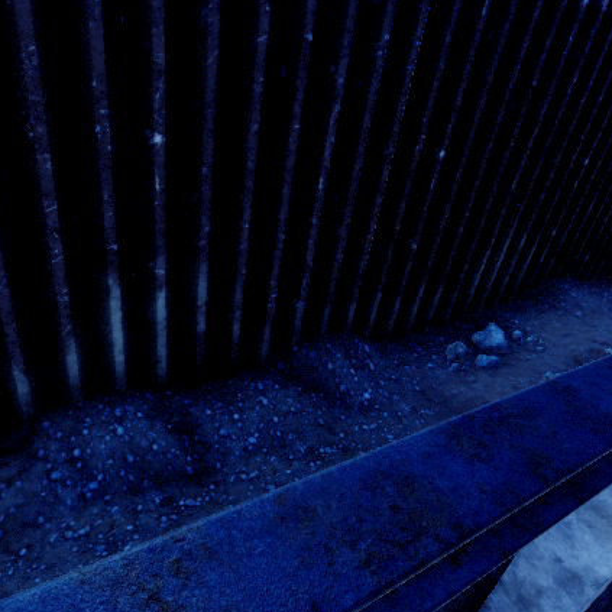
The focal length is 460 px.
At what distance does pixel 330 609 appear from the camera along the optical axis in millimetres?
834

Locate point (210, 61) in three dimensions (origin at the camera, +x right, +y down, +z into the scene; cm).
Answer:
(-88, -216, 450)

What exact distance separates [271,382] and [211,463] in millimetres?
1490

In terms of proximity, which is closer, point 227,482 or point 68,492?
point 68,492

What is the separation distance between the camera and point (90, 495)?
4.48 meters

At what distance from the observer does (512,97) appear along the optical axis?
7.31 meters

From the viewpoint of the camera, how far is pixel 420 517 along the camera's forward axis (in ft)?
3.54

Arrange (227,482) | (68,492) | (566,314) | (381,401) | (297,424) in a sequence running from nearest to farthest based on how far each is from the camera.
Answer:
(68,492) → (227,482) → (297,424) → (381,401) → (566,314)

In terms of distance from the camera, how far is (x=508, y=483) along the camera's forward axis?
1.23m

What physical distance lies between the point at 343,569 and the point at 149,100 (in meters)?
4.41

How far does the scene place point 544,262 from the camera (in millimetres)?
10207

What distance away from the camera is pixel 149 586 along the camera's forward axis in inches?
32.1

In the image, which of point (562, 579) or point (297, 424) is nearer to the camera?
point (562, 579)

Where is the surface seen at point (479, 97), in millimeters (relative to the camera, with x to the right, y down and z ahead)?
(2315, -2726, 6755)

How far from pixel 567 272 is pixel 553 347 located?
9.73ft

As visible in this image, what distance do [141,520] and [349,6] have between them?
5570 mm

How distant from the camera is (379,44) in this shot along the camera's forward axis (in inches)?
215

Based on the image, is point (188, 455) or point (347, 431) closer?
point (188, 455)

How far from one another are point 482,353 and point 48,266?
22.9 ft

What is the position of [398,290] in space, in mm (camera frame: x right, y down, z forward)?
(1479, -196, 7635)

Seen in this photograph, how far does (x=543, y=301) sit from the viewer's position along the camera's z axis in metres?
10.1

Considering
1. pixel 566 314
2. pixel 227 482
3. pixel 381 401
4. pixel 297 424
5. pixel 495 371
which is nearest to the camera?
pixel 227 482

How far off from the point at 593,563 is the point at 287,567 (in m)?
3.83
